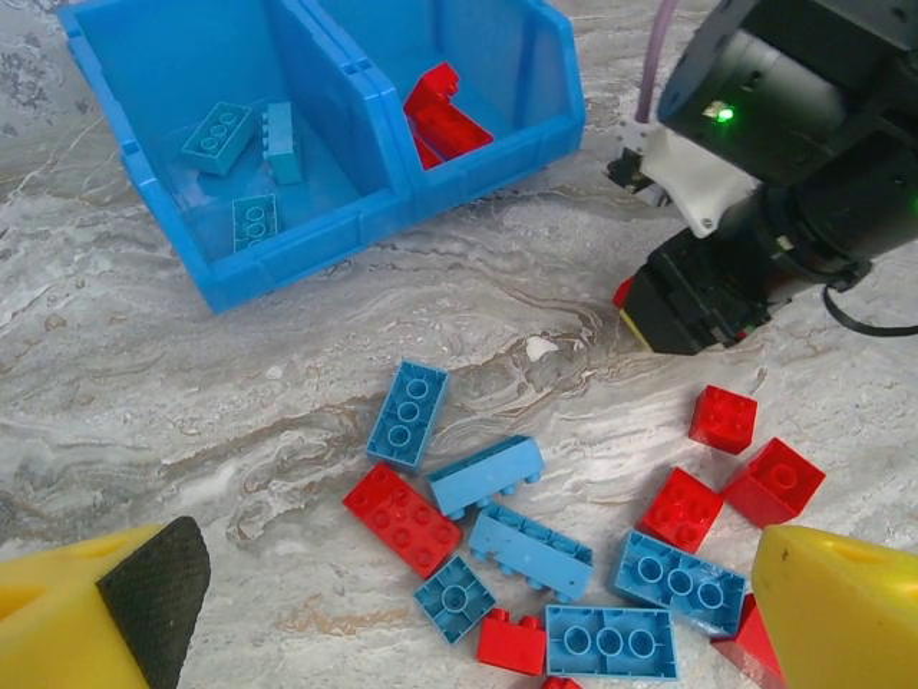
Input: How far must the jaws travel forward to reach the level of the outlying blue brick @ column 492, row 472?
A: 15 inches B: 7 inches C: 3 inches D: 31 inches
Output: B
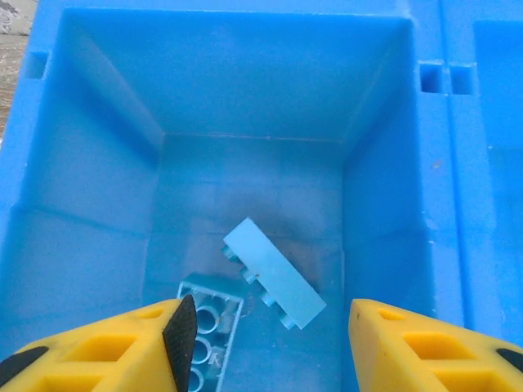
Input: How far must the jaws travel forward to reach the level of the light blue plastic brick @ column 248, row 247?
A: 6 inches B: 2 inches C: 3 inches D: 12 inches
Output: C
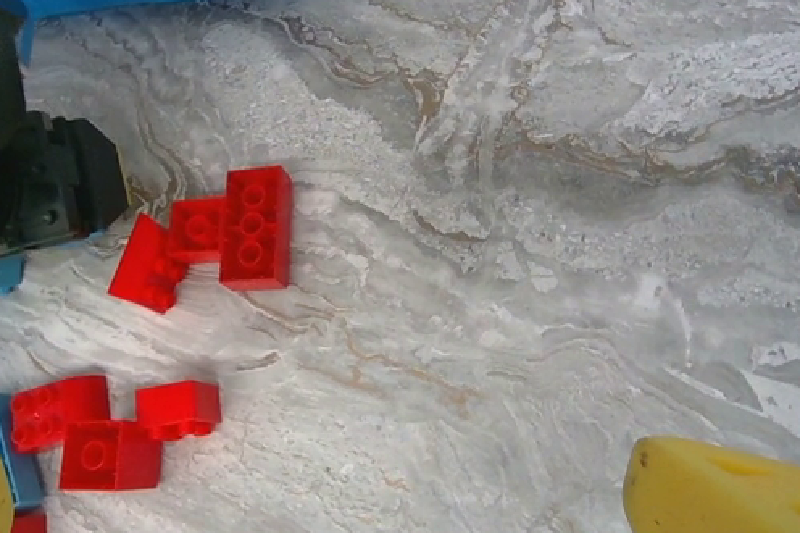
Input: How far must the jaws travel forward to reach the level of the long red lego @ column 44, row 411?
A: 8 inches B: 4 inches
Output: A
